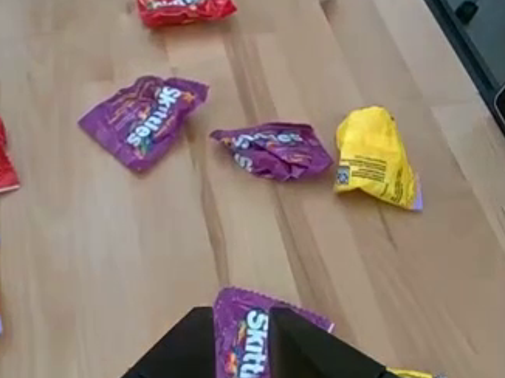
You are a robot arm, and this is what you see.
gripper aperture needed for the purple packet at 135,121?
75mm

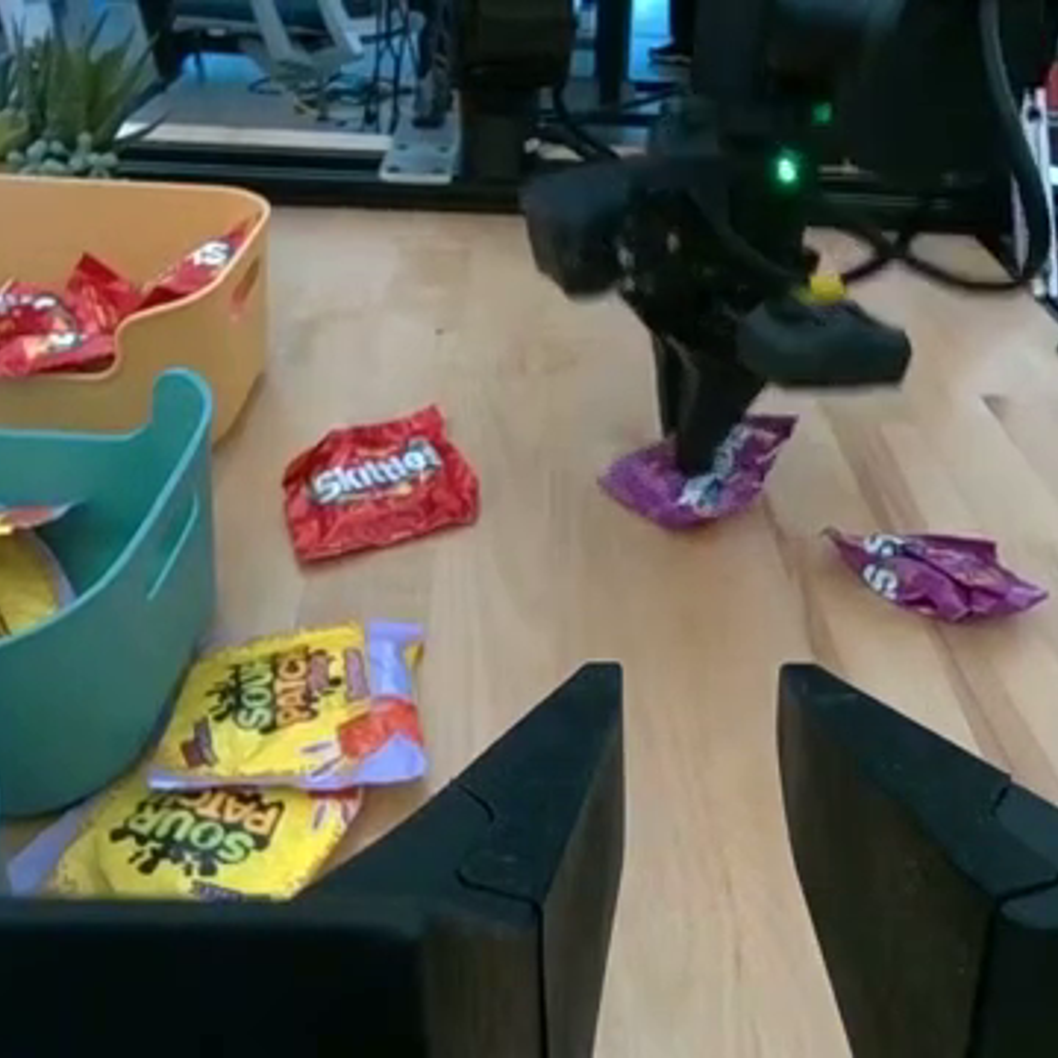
gripper aperture needed for the yellow candy packet at 292,709?
72mm

